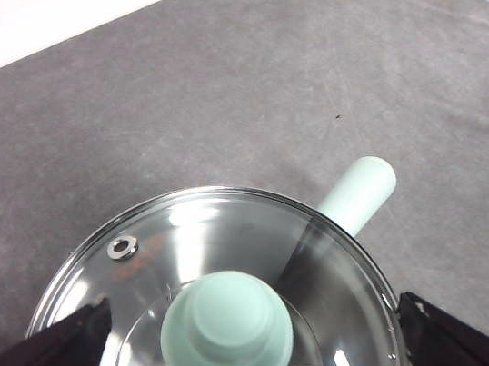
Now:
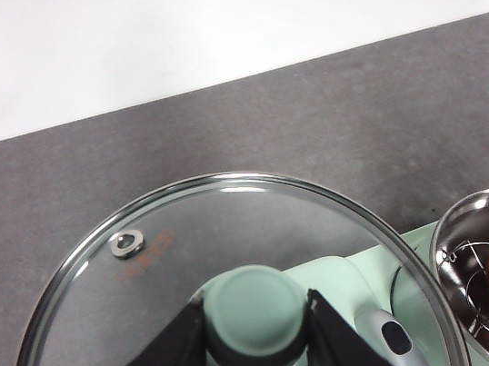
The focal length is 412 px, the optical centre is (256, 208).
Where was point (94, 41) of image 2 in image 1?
out of view
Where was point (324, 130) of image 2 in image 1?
[16, 160]
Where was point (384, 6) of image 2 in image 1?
out of view
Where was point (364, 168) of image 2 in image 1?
[78, 199]
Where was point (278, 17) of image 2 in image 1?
out of view
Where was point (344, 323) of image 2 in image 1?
on the gripper
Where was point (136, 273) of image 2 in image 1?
moved
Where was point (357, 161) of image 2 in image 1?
[68, 191]
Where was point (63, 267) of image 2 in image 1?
moved
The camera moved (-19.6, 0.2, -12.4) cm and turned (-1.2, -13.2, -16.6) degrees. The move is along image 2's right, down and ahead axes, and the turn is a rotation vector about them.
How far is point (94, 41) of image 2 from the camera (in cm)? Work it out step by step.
Same point in image 1: out of view, so can't triangulate
Estimated depth ≈ 45.2 cm
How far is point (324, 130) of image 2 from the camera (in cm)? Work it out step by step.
Same point in image 1: (16, 160)
Lens distortion: small
With the camera's turn undone = (16, 160) rotated by (1.2, 13.2, 16.6) degrees = (150, 108)
Disparity in x = 150 − 324 = -174 px
Pixels from centre = 150 − 256 = -106 px
Depth = (focal length × move right − pixels from centre × move ahead) ÷ disparity = (412 × (-19.6) − (-106) × (-12.4)) ÷ (-174) = (-8075.2 − 1314.4) ÷ (-174) = -9389.6 ÷ (-174) = 54.0 cm
